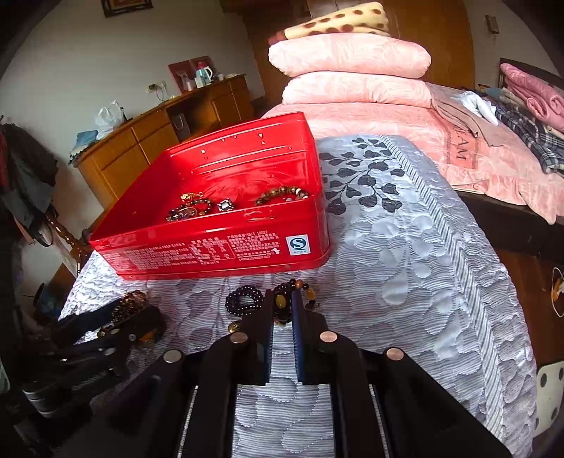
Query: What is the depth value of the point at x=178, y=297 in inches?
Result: 7
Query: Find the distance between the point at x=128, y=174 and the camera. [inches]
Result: 49
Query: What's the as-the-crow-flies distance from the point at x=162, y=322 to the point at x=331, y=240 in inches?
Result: 6
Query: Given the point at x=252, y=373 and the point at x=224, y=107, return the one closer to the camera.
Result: point at x=252, y=373
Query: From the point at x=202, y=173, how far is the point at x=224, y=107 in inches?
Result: 88
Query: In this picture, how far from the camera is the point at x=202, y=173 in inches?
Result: 14
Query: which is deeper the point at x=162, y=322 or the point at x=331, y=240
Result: point at x=331, y=240
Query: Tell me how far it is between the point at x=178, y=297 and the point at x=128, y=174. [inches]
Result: 62
